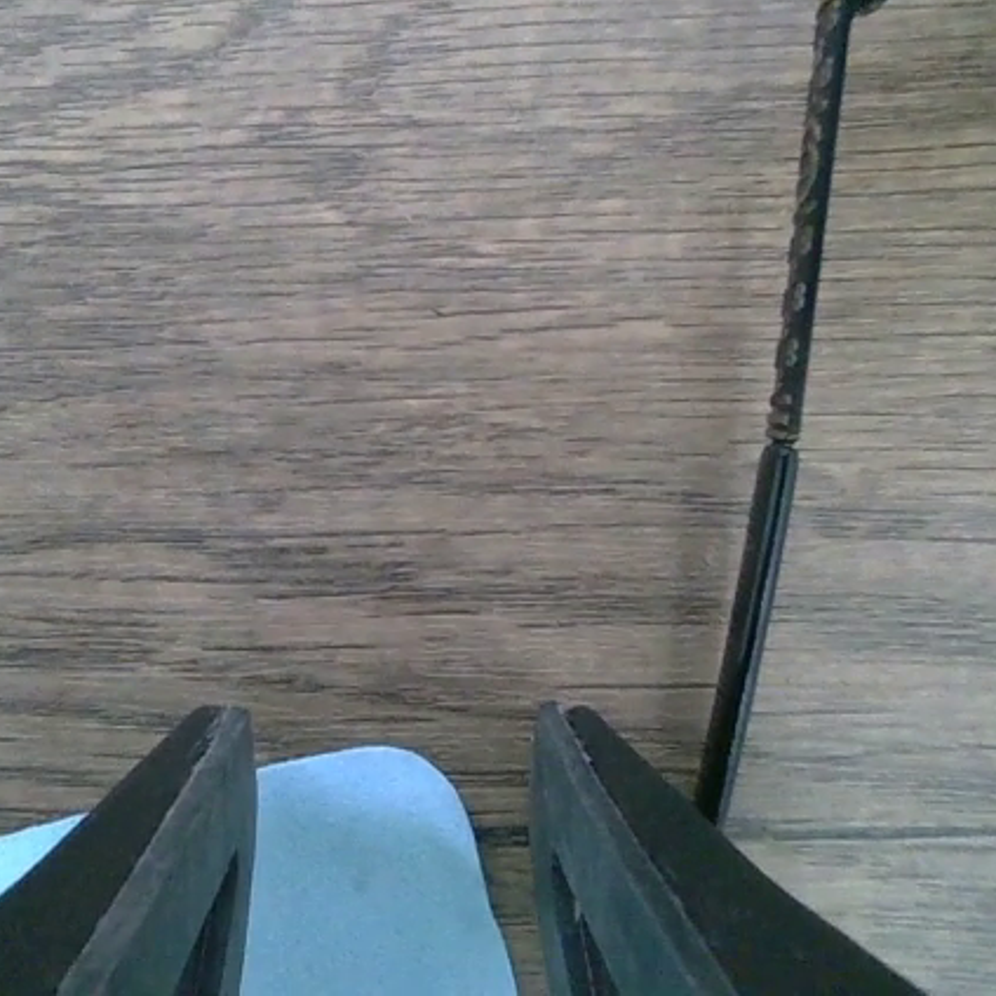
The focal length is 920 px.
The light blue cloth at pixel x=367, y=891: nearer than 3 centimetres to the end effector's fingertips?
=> Yes
